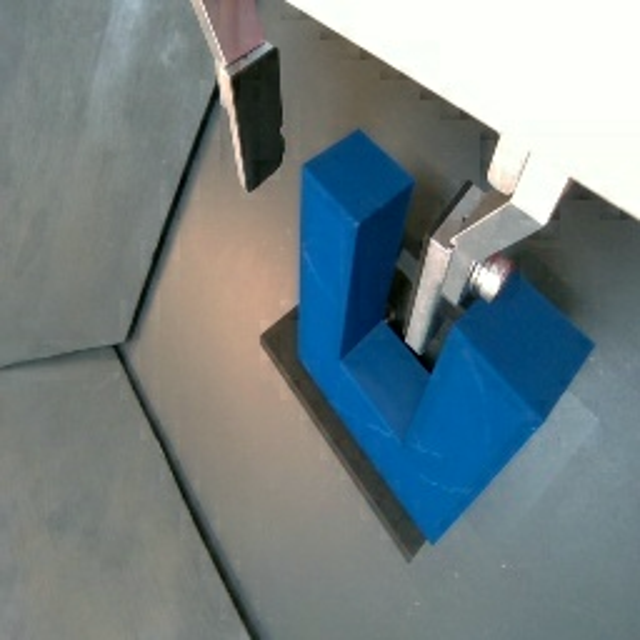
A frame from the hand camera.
| viewer distance to pixel column 161, row 563 | 11.7 inches |
| camera-to-pixel column 601, row 576 distance | 6.6 inches |
| farther target (pixel column 556, row 246, pixel column 288, row 346) | Pixel column 288, row 346 |
| pixel column 58, row 403 distance from viewpoint | 14.0 inches |
| depth of pixel column 421, row 531 | 7.2 inches |
| distance camera to pixel column 548, row 556 | 7.1 inches |
| 3D dist pixel column 58, row 403 to pixel column 556, row 246 | 15.6 inches |
